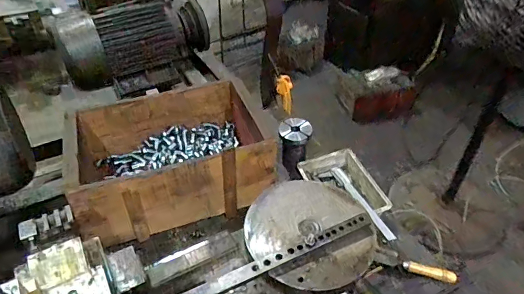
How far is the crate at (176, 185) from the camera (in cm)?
79.4
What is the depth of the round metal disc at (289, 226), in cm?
58.1
